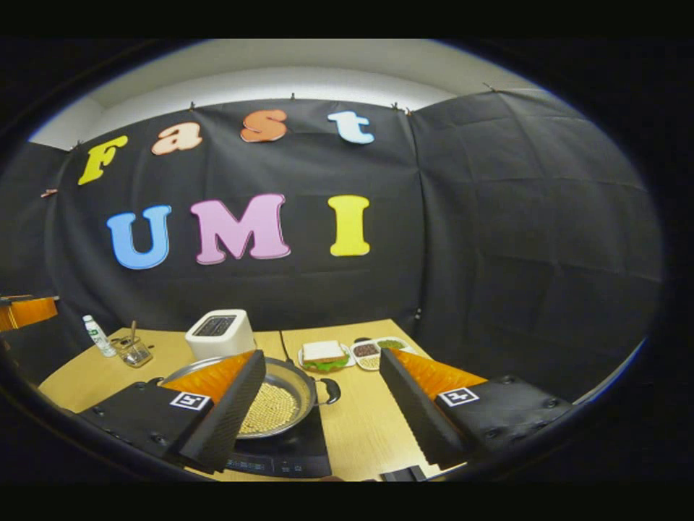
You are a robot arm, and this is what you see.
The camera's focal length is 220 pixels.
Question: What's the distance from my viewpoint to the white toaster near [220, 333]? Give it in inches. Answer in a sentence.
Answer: The white toaster near [220, 333] is at a depth of 16.7 in.

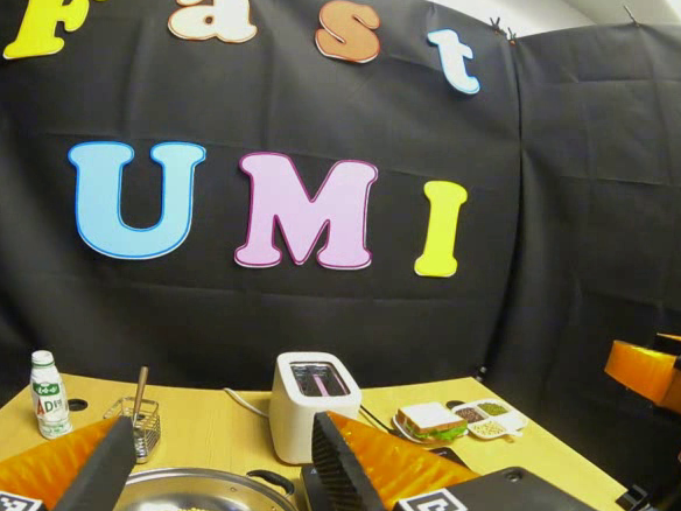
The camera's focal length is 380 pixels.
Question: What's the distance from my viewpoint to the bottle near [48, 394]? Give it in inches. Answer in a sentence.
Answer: The bottle near [48, 394] is at a depth of 17.3 in.

